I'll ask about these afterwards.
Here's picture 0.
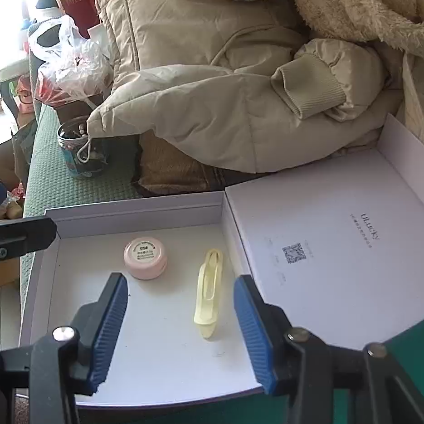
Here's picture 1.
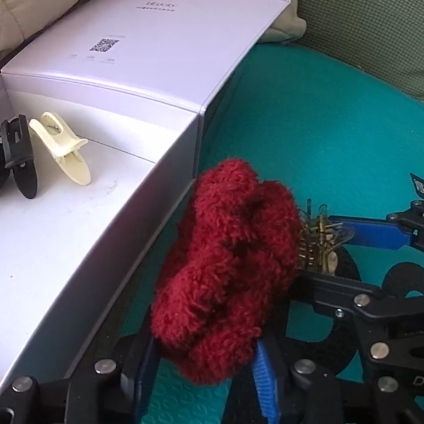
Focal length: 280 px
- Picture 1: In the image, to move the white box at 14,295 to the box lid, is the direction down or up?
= up
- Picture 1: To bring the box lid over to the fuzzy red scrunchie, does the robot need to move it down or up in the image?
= down
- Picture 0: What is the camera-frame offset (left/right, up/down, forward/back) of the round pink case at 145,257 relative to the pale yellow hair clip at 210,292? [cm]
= left 6.8, then up 2.8, then forward 4.3
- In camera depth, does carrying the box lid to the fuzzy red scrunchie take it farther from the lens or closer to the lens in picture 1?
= closer
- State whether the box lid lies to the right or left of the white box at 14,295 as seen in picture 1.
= right
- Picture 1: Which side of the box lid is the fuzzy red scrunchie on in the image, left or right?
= right
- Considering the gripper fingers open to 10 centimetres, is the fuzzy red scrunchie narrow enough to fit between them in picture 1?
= yes
